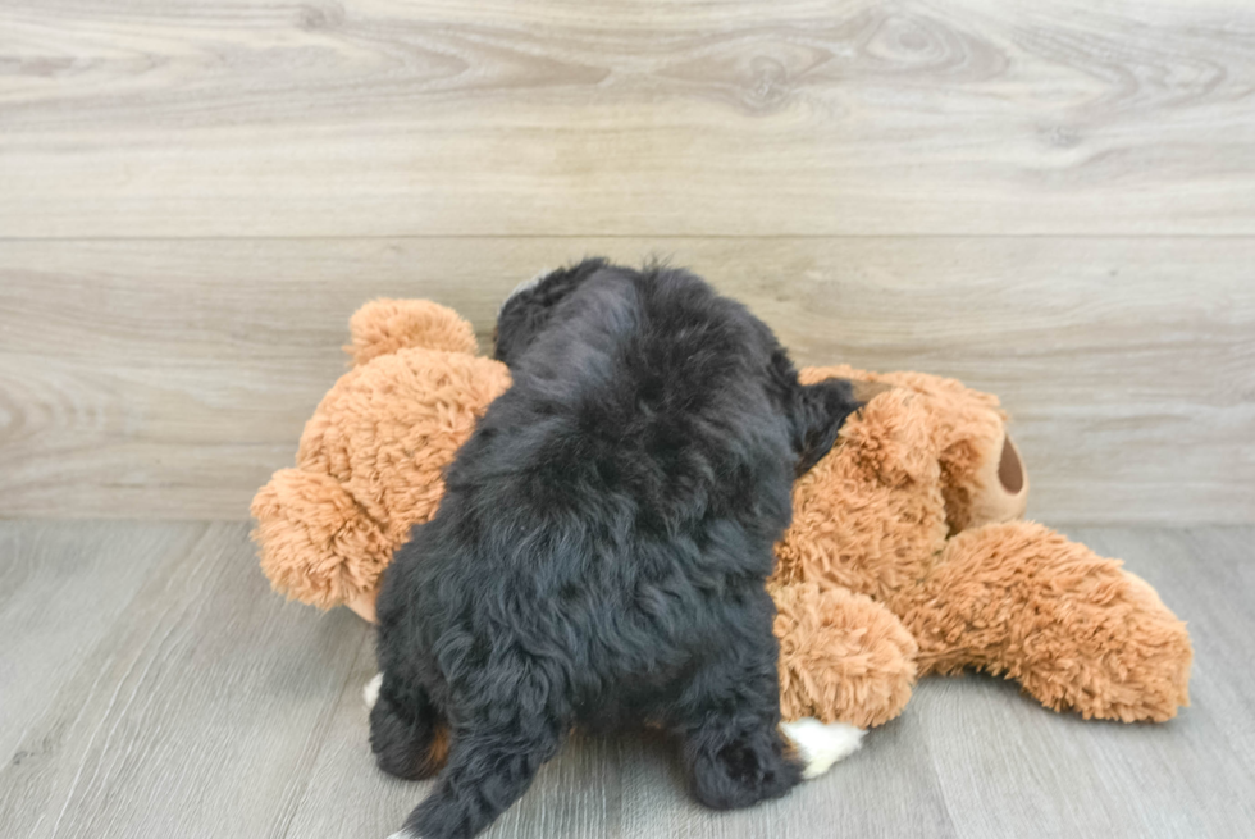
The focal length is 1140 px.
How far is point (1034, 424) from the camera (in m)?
0.68
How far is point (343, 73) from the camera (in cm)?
60.1
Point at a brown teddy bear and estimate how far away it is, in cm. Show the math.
Location: (842, 556)
Edge pixels: (304, 434), (1187, 639)
Size in pixels = sqrt((1187 - 304)^2 + (639 - 434)^2) = 906 px
Physical size ≈ 43.0 cm
Distance from the camera = focal length * physical size / size in pixels = 1140 * 43.0 / 906 = 54.1 cm
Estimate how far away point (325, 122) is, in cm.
61.0
